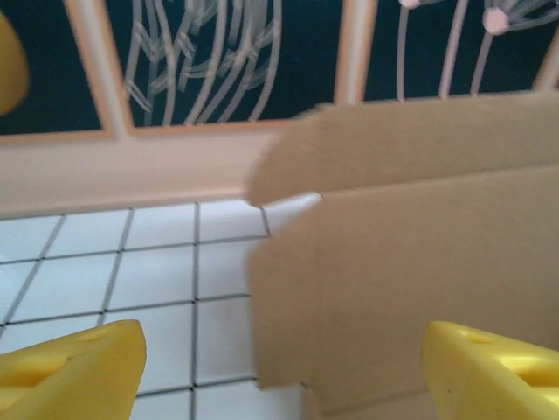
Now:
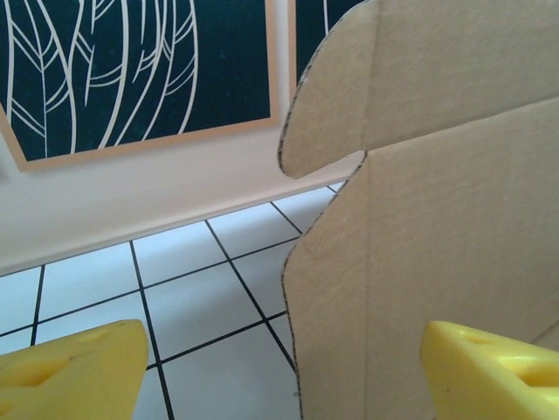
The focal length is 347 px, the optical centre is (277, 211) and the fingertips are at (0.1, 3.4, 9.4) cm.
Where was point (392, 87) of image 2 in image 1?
[338, 159]
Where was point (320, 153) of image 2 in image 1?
[280, 194]
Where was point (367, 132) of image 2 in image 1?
[319, 183]
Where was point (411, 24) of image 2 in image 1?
[349, 125]
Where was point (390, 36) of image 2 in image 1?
[332, 131]
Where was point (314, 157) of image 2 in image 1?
[273, 196]
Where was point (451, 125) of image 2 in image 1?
[395, 182]
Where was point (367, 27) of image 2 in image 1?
[312, 128]
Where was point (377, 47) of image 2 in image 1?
[322, 138]
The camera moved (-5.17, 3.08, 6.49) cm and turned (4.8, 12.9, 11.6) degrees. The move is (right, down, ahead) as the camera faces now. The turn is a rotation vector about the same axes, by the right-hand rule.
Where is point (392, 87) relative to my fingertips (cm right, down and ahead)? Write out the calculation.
Same point in image 1: (338, 159)
Lens distortion: small
With the camera's turn undone = (338, 159) rotated by (-4.8, -12.9, -11.6) degrees = (251, 186)
Disparity in x = 251 − 392 = -141 px
Pixels from centre = 251 − 277 = -26 px
Depth = (focal length × move right − pixels from centre × move ahead) ÷ disparity = (347 × (-5.17) − (-26) × 6.49) ÷ (-141) = (-1793.99 − (-168.74)) ÷ (-141) = -1625.25 ÷ (-141) = 11.5 cm
Right of the camera = (x − centre x) × depth ÷ focal length = (392 − 277) × 11.5 ÷ 347 = 3.8 cm
Down from the camera = (y − centre y) × depth ÷ focal length = (87 − 211) × 11.5 ÷ 347 = -4.1 cm
Offset = (right, down, depth) − fingertips = (3.8, -4.1, 11.5) − (0.1, 3.4, 9.4) = (3.7, -7.5, 2.1) cm
Would the fingertips close on that exact spot? no
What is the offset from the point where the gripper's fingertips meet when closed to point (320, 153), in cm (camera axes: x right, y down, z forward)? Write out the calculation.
Same point in image 1: (280, 194)
Lens distortion: small
With the camera's turn undone = (280, 194) rotated by (-4.8, -12.9, -11.6) degrees = (201, 231)
Disparity in x = 201 − 320 = -119 px
Pixels from centre = 201 − 277 = -76 px
Depth = (focal length × move right − pixels from centre × move ahead) ÷ disparity = (347 × (-5.17) − (-76) × 6.49) ÷ (-119) = (-1793.99 − (-493.24)) ÷ (-119) = -1300.75 ÷ (-119) = 10.9 cm
Right of the camera = (x − centre x) × depth ÷ focal length = (320 − 277) × 10.9 ÷ 347 = 1.4 cm
Down from the camera = (y − centre y) × depth ÷ focal length = (153 − 211) × 10.9 ÷ 347 = -1.8 cm
Offset = (right, down, depth) − fingertips = (1.4, -1.8, 10.9) − (0.1, 3.4, 9.4) = (1.3, -5.2, 1.5) cm
Would the fingertips close on that exact spot? no
